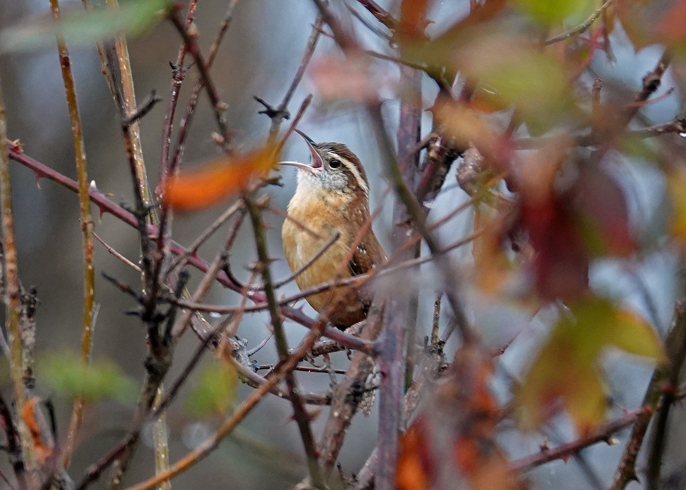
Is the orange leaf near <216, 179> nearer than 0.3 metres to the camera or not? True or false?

false

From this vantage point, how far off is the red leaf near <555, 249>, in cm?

41.1 centimetres

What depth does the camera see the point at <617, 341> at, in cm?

40.9 centimetres

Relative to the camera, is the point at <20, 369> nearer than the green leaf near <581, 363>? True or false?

false

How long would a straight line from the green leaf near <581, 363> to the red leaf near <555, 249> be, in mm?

42 millimetres

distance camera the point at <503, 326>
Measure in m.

0.428 metres

